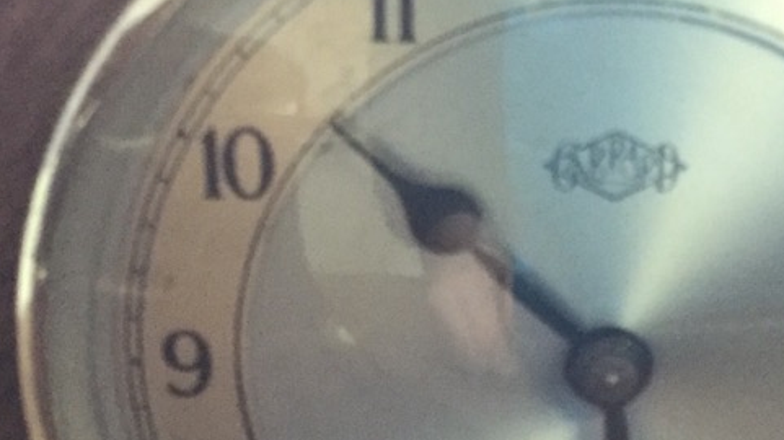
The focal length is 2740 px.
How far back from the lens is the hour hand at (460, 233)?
35.9 centimeters.
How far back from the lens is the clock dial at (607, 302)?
36.5 centimeters.
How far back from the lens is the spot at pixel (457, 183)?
35.8 centimeters.
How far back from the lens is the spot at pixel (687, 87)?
35.7 centimeters.
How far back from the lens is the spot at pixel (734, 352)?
37.0 centimeters.
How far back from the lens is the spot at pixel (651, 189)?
36.1 centimeters.
